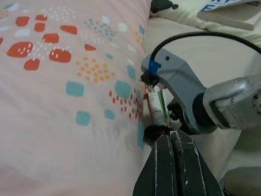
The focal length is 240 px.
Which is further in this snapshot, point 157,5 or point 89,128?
point 157,5

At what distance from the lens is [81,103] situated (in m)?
0.321

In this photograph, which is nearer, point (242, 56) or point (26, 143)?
point (26, 143)

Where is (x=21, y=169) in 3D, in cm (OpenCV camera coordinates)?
(-11.5, 7.6, 25.7)

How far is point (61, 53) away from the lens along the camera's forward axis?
0.382 metres

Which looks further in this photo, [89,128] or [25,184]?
[89,128]

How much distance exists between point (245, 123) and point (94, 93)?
205 millimetres

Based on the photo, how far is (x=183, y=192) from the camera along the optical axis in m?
0.069

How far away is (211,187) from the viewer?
0.070 metres

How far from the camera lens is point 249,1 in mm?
569

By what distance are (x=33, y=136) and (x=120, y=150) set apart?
103 mm

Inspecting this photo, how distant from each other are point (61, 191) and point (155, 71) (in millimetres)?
186

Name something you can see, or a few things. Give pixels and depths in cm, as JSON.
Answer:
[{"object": "packet", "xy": [156, 108], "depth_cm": 38.9}]

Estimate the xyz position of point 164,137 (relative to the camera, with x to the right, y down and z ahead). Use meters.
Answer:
(0.014, 0.017, 0.098)

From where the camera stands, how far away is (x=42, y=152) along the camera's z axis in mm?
269

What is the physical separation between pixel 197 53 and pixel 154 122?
0.260 metres

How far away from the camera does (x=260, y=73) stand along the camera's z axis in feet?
0.799

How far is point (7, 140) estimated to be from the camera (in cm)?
27.2
